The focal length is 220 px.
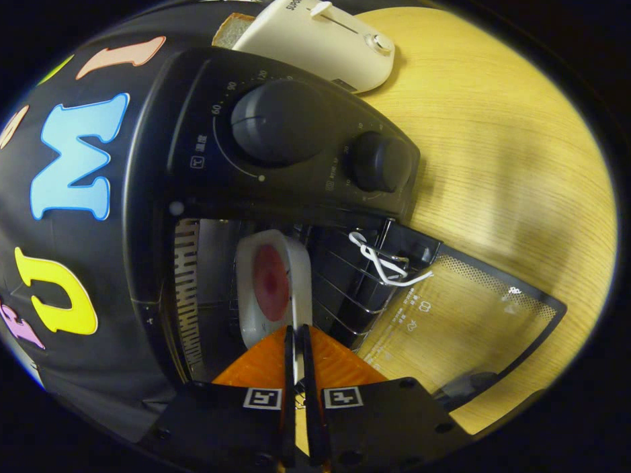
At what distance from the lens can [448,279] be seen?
6.33 inches

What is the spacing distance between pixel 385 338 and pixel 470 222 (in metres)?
0.155

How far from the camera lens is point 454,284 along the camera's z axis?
15.5 cm

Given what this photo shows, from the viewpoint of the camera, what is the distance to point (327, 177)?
0.101 meters

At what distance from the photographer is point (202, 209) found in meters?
0.074

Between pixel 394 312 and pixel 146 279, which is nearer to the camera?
pixel 146 279

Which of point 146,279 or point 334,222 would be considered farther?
point 334,222

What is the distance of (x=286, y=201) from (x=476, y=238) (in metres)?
0.152

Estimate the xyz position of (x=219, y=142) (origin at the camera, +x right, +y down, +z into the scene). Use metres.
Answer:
(-0.032, -0.038, 0.064)

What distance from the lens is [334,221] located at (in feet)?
0.395

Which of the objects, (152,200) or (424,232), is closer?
(152,200)

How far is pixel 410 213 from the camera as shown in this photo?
182 millimetres

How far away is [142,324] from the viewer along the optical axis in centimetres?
6.7

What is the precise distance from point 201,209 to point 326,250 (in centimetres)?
12.9

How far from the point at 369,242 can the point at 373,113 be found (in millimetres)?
101

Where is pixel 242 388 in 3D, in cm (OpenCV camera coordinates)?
(-2.6, 6.6, 6.0)

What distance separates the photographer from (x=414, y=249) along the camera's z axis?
142 mm
